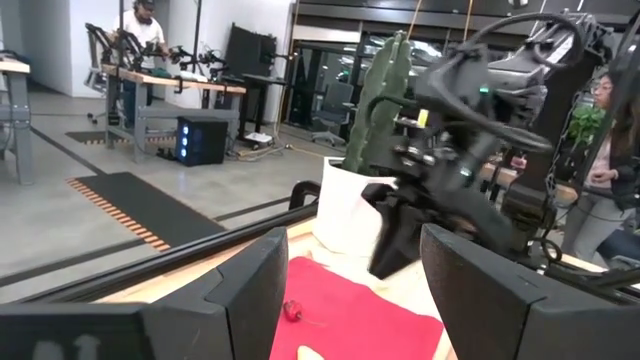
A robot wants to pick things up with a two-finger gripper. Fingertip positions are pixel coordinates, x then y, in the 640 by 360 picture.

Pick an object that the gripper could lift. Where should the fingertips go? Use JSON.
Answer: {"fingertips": [[279, 309], [310, 316]]}

